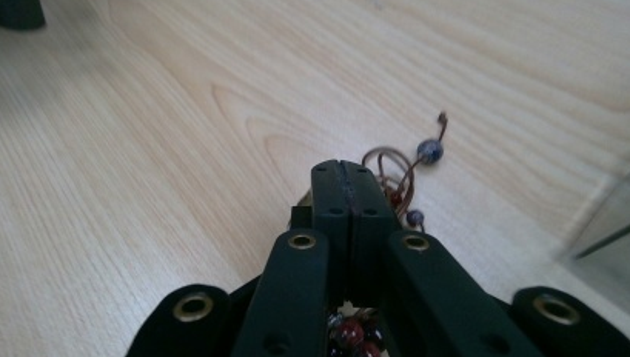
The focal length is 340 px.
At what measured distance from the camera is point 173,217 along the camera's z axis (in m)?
0.13

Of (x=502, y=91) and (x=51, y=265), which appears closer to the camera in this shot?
(x=51, y=265)

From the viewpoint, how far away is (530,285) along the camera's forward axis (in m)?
0.11

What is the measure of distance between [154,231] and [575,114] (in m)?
0.18

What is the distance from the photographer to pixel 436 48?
176 mm

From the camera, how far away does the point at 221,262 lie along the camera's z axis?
121 millimetres

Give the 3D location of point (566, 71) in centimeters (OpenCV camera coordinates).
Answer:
(12.1, -5.2, 16.2)

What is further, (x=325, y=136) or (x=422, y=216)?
(x=325, y=136)

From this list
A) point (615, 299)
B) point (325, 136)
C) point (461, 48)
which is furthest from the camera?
point (461, 48)

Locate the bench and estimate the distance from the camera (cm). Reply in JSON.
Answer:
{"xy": [139, 146], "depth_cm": 15.2}

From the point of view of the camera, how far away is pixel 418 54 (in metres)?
0.17

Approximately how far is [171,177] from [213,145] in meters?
0.02

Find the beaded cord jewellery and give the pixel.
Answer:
(404,173)

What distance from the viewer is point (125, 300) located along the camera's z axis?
4.53 inches

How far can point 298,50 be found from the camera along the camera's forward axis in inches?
7.15

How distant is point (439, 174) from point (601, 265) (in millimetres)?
59

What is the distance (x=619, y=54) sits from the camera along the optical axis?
0.17 metres

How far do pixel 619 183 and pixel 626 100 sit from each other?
48 mm

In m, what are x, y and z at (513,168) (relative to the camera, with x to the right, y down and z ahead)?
(0.080, -0.004, 0.135)
